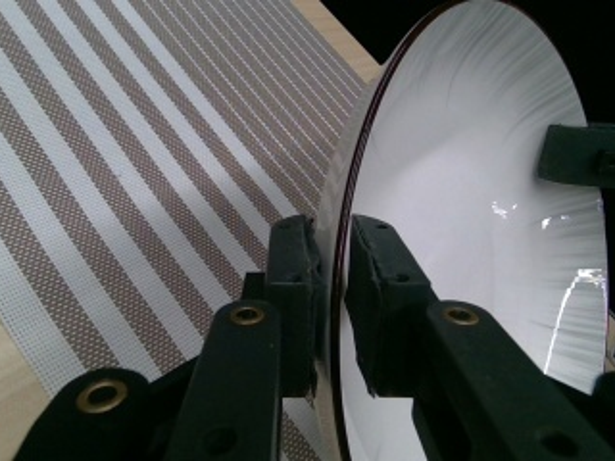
1. The spot at pixel x=542, y=145 vs the spot at pixel x=116, y=379, which is nearer the lens?
The spot at pixel x=116, y=379.
2. I'd like the distance from the camera to the plate at x=473, y=221. Measure in cm. Don't guess: give n/a if it isn't shown.
18.1 cm.
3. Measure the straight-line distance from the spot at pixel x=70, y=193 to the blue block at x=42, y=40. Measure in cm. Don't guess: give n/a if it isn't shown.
n/a
4. The spot at pixel x=147, y=298 is how far from the spot at pixel x=58, y=125? Measure in cm.
10.2 cm.
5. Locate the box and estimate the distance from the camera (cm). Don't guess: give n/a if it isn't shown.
n/a
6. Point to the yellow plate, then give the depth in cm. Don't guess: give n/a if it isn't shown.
n/a
